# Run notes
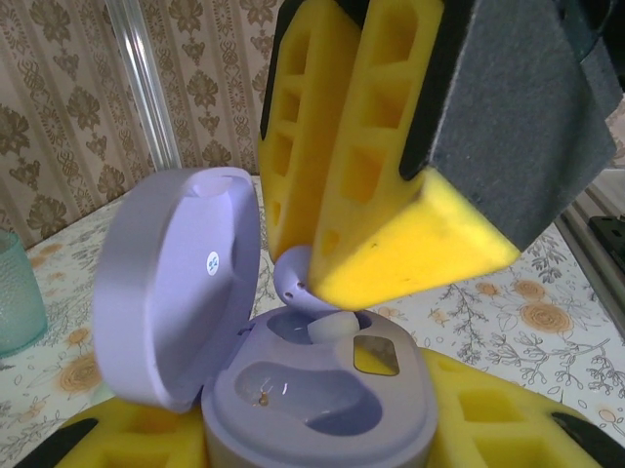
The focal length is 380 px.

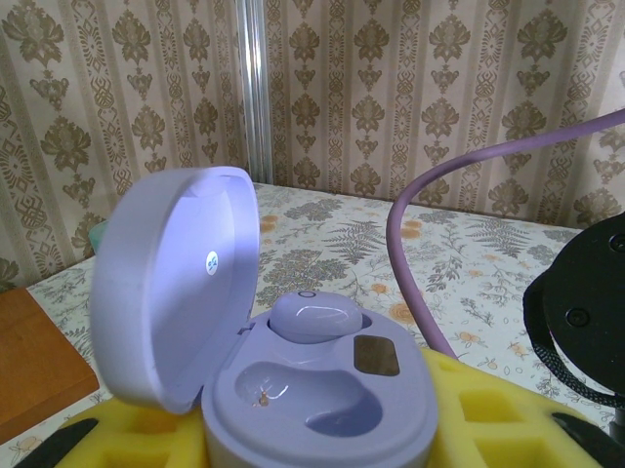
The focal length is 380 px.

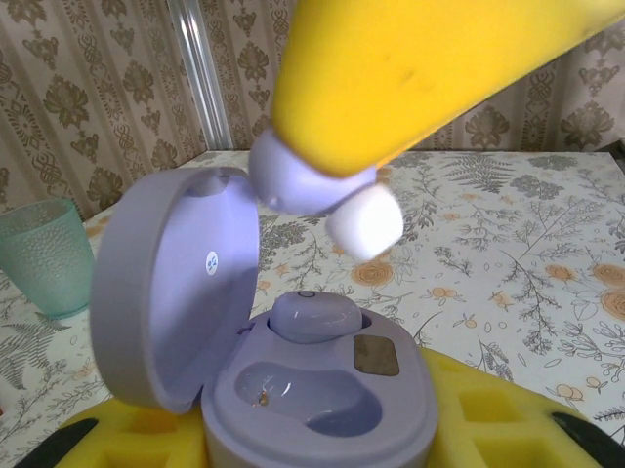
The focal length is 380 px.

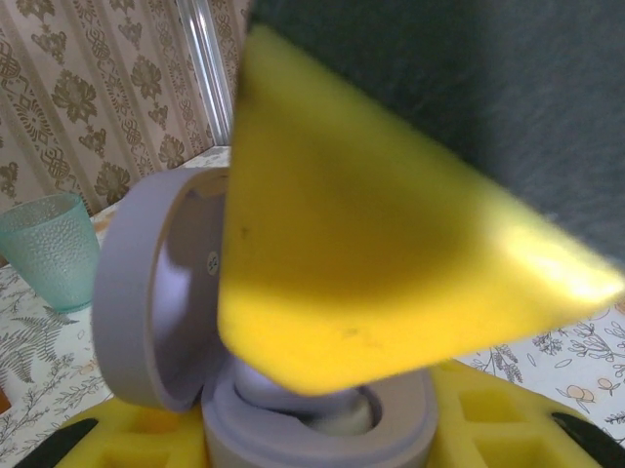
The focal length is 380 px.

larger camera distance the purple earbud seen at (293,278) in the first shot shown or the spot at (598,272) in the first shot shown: The spot at (598,272) in the first shot shown.
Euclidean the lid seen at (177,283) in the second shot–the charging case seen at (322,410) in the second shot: 35 mm.
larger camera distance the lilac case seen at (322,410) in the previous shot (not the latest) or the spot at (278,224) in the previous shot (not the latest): The spot at (278,224) in the previous shot (not the latest).
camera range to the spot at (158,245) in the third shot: 49 mm.
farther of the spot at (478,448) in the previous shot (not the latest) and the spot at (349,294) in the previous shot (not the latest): The spot at (349,294) in the previous shot (not the latest).
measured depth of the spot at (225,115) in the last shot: 807 mm.
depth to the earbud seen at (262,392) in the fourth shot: 58 mm.
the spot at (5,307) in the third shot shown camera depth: 393 mm.
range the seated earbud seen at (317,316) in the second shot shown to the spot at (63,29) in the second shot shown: 590 mm.
